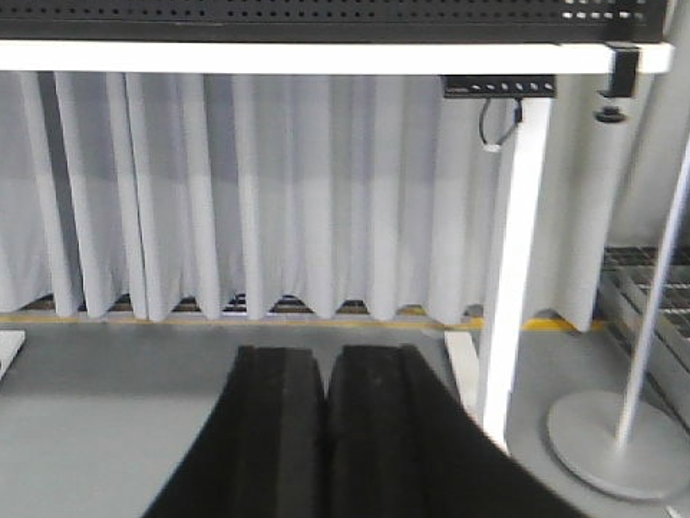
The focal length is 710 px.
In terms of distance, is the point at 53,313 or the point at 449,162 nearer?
the point at 449,162

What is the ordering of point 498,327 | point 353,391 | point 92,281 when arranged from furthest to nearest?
1. point 92,281
2. point 498,327
3. point 353,391

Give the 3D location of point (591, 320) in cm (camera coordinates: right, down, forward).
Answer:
(61.4, 15.2, 180.9)

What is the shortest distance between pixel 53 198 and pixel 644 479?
133.2 cm

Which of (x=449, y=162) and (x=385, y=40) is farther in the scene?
(x=449, y=162)

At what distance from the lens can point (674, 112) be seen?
66.26 inches

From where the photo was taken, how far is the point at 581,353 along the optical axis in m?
1.71

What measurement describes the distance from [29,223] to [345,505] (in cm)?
173.8

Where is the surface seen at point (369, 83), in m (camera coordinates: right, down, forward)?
(0.052, -0.372, 1.486)

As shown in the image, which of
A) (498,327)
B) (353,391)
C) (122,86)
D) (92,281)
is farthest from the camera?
(92,281)

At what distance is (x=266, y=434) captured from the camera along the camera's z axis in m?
0.09

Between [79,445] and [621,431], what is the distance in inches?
41.38

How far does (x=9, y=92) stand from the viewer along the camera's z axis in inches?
59.05

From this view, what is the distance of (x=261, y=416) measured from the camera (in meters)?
0.09

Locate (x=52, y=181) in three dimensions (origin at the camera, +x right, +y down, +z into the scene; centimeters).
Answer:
(-64.7, -17.2, 155.2)

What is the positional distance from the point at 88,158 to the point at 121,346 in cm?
44.7

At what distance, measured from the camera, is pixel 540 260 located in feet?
5.65

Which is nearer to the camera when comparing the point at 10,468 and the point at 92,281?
the point at 10,468

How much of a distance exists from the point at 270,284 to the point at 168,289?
246mm

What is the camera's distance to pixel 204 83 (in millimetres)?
1485

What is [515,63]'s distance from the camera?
31.31 inches

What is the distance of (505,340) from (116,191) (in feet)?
2.99

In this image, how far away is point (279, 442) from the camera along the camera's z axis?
89 mm
